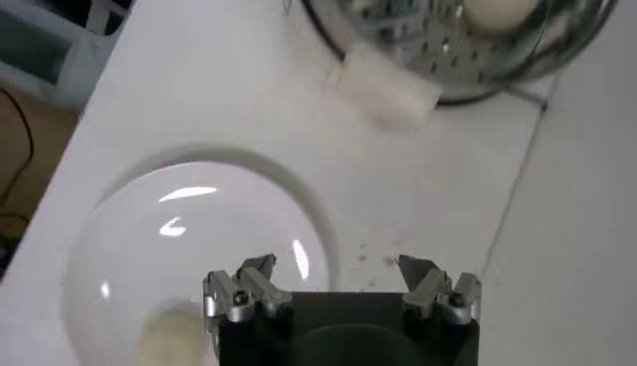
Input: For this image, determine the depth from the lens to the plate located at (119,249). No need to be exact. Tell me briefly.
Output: 41 cm from the camera.
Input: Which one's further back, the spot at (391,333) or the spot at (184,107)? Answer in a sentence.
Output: The spot at (184,107) lies farther out.
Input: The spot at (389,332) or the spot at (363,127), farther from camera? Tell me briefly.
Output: The spot at (363,127), by depth.
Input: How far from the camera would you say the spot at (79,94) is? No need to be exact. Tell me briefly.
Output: Estimated at 86 cm.
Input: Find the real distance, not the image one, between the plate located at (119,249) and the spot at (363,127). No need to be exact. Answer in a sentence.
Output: They're about 36 cm apart.
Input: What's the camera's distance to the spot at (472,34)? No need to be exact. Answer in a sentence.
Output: The depth is 34 cm.
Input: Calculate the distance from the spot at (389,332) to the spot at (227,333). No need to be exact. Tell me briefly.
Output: Just about 7 cm.
